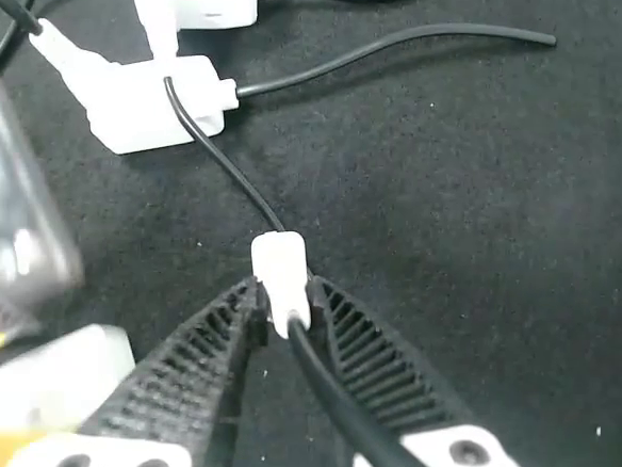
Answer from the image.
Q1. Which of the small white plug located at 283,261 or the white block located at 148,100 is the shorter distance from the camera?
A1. small white plug

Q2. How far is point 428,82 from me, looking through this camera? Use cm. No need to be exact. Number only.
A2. 19

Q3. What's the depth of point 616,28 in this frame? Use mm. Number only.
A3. 187

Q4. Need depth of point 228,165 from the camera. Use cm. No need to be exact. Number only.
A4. 19

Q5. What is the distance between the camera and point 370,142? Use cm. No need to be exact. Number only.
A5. 19

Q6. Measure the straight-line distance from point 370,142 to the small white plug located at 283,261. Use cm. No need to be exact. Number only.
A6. 8

